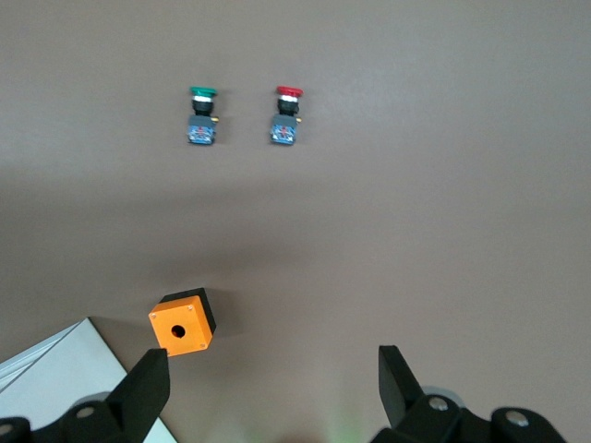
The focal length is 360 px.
From the viewpoint of this shot, is point 138,390 under 60 mm away?
A. No
B. Yes
-> A.
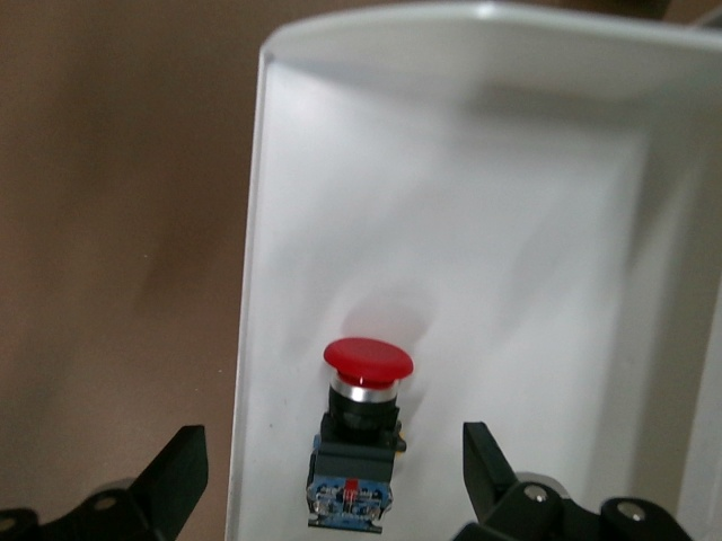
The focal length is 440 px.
From the viewpoint of this shot, is point 205,348 under 200 mm away?
A. Yes
B. No
-> B.
